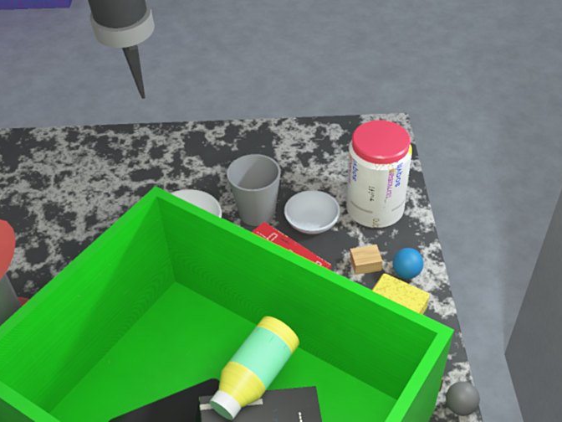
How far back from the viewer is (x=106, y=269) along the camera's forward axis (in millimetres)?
864

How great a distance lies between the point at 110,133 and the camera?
4.066 ft

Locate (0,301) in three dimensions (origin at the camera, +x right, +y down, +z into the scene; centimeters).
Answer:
(-32.5, 10.5, 86.3)

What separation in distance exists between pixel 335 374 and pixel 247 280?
0.525 feet

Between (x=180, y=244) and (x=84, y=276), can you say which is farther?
(x=180, y=244)

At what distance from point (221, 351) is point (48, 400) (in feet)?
0.69

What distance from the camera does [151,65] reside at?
2778mm

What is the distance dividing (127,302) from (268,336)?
24.2 centimetres

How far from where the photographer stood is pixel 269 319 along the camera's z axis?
30.92 inches

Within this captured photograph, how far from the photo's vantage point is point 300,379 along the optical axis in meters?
0.90

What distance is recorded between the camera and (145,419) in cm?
86.1

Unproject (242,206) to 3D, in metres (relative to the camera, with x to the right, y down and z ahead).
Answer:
(-0.055, -0.007, 1.052)

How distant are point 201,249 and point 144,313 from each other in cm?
13.6

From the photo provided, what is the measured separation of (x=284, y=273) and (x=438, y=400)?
0.25 metres

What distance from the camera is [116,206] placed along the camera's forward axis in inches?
44.11

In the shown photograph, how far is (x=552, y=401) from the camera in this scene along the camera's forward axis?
1525 millimetres

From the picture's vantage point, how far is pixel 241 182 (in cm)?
108.3

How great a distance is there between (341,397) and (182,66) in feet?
6.85

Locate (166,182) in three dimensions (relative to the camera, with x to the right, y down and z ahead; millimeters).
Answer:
(-180, -45, 1154)
